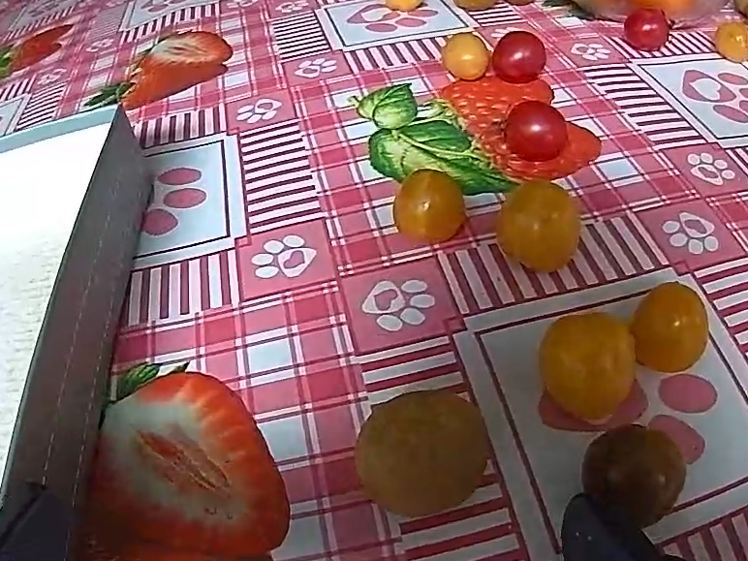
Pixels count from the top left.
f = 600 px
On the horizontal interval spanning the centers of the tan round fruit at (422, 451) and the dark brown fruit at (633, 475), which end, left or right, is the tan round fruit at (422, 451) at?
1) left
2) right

1) left

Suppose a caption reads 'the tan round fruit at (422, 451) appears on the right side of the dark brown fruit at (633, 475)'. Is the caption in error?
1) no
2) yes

2) yes

